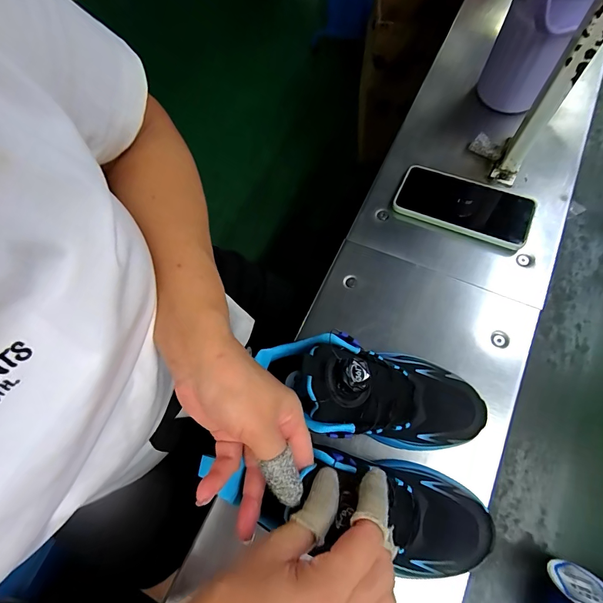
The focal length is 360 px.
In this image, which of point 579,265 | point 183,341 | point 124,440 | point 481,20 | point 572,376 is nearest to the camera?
point 183,341

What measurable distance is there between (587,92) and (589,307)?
34.4 cm

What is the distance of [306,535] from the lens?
0.220m

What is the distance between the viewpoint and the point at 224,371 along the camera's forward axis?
223 millimetres

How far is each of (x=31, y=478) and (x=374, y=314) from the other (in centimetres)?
33.4

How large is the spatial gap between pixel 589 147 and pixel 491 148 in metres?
0.156

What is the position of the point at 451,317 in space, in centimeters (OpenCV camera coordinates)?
(17.1, 1.8, 41.0)

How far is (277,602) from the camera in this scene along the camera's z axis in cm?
18.4

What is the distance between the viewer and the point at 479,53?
1.938 ft

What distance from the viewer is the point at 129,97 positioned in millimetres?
225

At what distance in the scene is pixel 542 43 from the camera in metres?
0.417

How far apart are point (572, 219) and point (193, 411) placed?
510 mm

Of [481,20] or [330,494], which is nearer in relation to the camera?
[330,494]

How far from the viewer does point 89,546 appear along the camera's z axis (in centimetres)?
86.9

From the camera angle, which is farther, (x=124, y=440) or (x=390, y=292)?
(x=390, y=292)

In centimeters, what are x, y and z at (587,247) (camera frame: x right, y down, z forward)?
(35.7, -6.7, 44.8)

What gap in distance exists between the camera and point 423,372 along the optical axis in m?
0.342

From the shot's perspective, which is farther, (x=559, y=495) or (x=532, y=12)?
(x=532, y=12)

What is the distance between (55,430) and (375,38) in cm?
119.4

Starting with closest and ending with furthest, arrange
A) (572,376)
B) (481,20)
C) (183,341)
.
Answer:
(183,341)
(572,376)
(481,20)

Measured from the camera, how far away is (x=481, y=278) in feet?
1.395

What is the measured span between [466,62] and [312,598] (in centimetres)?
73.1

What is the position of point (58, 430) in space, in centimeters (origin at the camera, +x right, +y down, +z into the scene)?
(-11.7, 6.2, 17.3)
